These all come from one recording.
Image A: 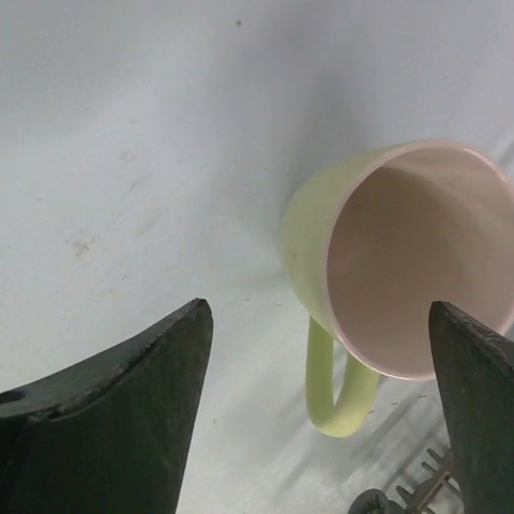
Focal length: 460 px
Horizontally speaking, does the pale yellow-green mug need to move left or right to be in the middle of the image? left
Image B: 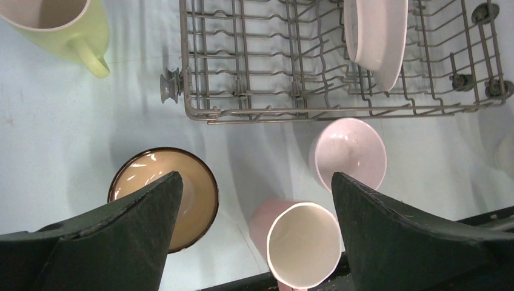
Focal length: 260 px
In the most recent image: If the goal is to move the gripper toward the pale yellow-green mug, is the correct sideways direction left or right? left
